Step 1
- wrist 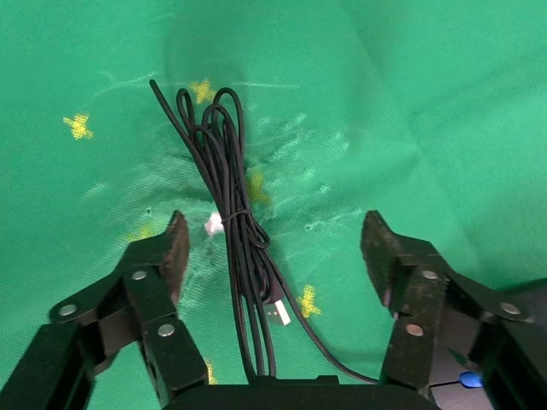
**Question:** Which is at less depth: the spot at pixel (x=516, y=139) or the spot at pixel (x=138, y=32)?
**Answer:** spot at pixel (x=138, y=32)

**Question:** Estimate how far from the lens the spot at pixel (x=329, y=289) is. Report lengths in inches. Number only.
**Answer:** 9.2

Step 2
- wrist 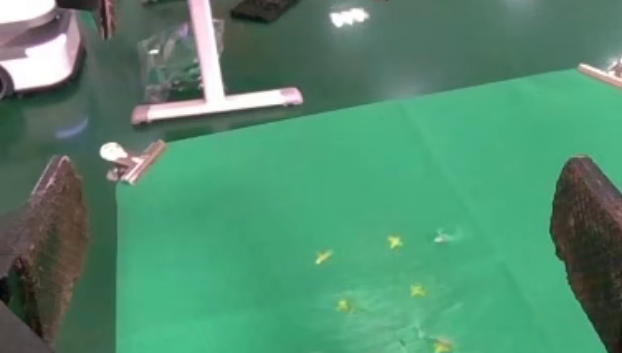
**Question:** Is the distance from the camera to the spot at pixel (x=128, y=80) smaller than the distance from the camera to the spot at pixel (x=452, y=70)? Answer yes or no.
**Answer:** no

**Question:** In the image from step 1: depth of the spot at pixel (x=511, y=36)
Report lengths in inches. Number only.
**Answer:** 10.0

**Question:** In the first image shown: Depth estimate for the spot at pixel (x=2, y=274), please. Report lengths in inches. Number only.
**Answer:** 7.1

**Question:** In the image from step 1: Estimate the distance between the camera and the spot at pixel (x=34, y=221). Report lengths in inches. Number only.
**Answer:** 7.3

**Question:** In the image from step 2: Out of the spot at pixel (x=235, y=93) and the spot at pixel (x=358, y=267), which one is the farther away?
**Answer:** spot at pixel (x=235, y=93)

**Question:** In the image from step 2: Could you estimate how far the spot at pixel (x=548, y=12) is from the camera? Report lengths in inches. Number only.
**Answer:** 91.4

